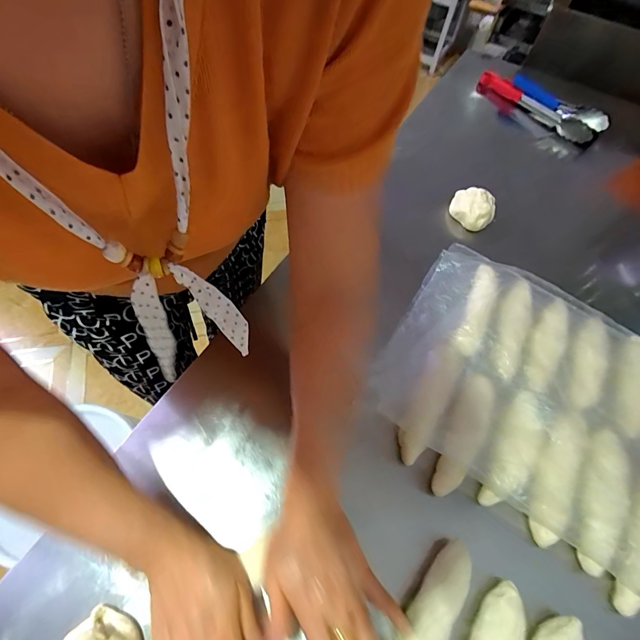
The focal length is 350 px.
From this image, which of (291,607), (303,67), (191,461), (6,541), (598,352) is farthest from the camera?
(6,541)

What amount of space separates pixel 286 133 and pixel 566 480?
1.477ft

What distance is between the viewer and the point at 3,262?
21.4 centimetres

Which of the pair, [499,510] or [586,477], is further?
[499,510]

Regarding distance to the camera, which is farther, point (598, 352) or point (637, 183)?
point (637, 183)

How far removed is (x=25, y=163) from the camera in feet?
0.555

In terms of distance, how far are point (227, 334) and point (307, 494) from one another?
17.4 cm

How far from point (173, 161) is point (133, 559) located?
0.317 m

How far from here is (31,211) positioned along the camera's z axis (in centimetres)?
19.6

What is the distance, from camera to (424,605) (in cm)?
32.7

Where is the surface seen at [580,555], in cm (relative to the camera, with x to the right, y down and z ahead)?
(27.5, 25.1, 37.0)

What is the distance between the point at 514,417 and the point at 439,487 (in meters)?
0.124

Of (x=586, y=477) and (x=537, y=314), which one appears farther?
(x=537, y=314)

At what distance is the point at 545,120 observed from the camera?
2.553 ft

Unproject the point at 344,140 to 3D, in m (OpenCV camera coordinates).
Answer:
(0.014, -0.110, 0.218)

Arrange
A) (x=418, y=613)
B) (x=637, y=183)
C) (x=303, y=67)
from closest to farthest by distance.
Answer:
(x=303, y=67)
(x=418, y=613)
(x=637, y=183)

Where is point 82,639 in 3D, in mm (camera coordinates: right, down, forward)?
(-198, 266, 276)

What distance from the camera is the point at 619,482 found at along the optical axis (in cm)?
38.9

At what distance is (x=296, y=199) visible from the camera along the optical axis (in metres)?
0.272

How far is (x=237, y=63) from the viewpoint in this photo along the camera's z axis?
17.9 cm

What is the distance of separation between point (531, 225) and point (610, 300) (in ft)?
0.720

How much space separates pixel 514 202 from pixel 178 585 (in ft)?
3.050

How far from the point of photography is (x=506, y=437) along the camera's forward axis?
40.3cm
